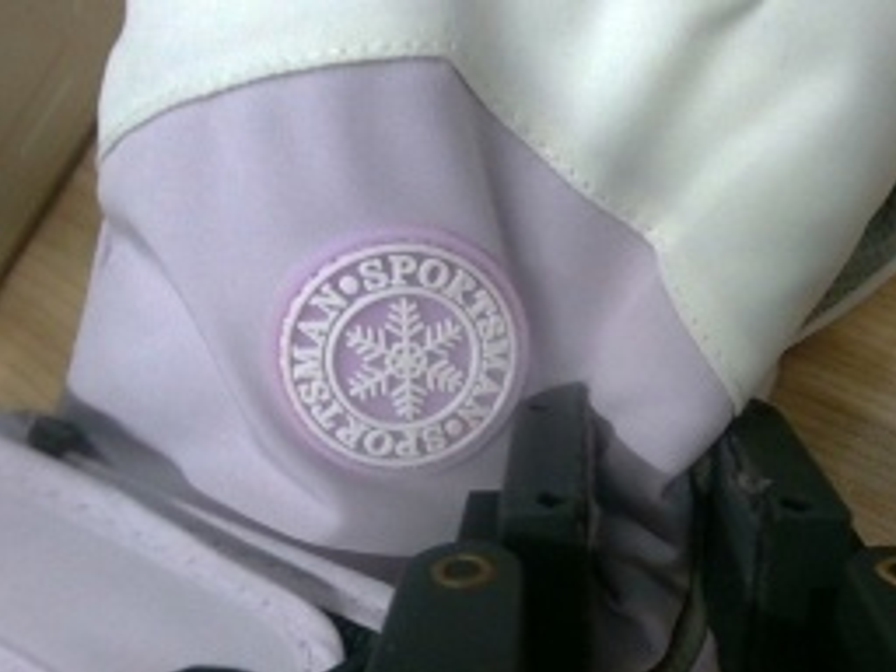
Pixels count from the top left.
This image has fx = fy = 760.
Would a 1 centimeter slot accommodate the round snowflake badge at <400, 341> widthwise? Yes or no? no
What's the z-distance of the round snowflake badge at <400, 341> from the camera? approximately 8.4 centimeters
